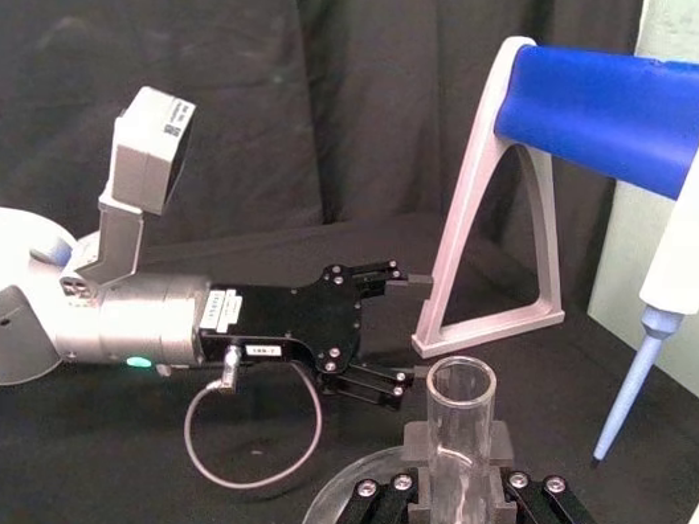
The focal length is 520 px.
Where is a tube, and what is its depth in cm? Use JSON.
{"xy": [460, 383], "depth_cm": 14.2}
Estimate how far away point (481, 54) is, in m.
0.733
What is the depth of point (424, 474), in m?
0.140
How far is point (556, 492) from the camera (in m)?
0.131
